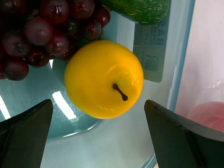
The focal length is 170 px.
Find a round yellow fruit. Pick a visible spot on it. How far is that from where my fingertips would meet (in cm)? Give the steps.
Where the fingertips would meet: at (99, 105), depth ≈ 14.9 cm
Round yellow fruit: at (103, 79), depth ≈ 14.7 cm
Forward = object depth − fingertip depth = 14.7 − 14.9 = -0.2 cm
Right of the fingertips ≈ 0.3 cm
Down from the fingertips ≈ -2.2 cm
Total distance = √(forward² + right² + down²) = √((-0.2)² + 0.3² + (-2.2)²) = 2.2 cm
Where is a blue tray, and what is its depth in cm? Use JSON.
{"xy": [92, 155], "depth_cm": 25.0}
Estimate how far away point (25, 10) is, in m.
0.121
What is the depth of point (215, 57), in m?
0.302
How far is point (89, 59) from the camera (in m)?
0.144
